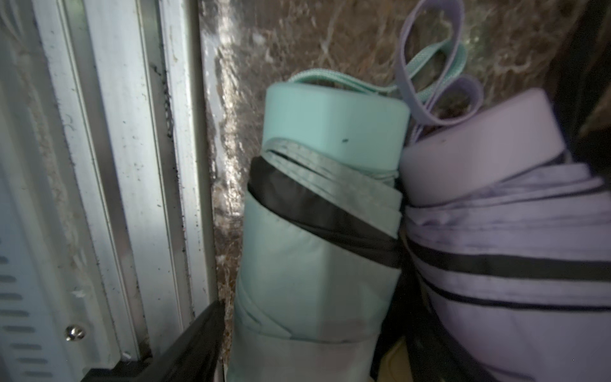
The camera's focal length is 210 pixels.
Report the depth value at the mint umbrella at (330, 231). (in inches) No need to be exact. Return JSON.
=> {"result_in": 3}
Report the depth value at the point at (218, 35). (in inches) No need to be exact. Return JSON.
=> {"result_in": 3}
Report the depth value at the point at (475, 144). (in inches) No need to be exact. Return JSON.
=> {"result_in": 3}
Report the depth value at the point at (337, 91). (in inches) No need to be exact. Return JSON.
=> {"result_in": 3}
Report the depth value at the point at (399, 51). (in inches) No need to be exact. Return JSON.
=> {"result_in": 3}
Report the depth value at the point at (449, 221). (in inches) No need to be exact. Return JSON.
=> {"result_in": 3}
